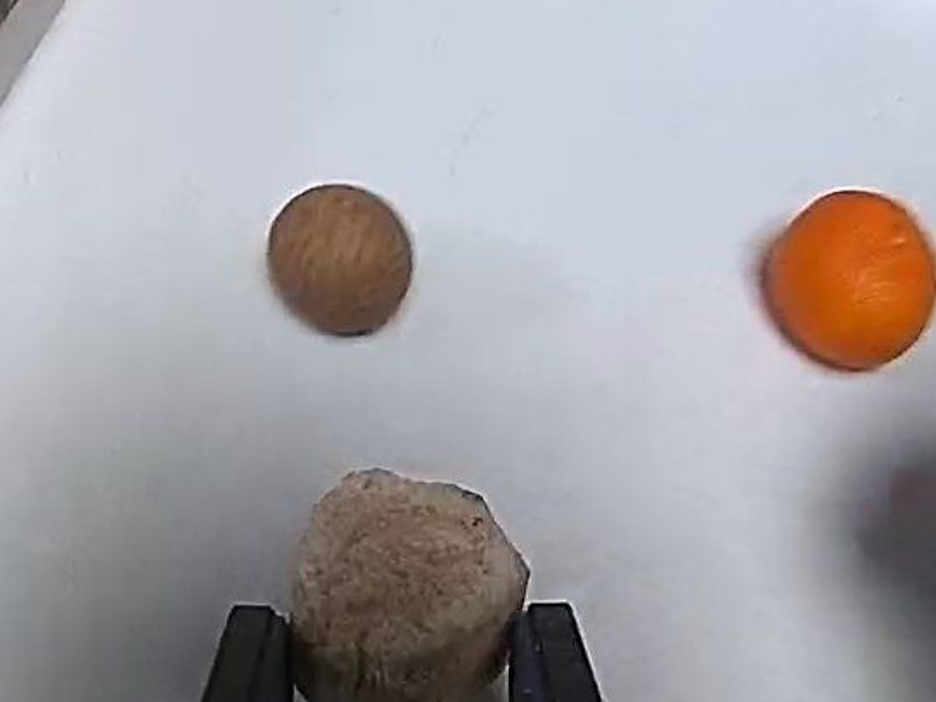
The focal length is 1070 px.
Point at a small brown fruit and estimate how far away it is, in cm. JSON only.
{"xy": [338, 248], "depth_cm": 15.9}
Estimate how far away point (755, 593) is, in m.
0.16
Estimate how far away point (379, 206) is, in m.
0.16
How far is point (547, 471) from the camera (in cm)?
16.3
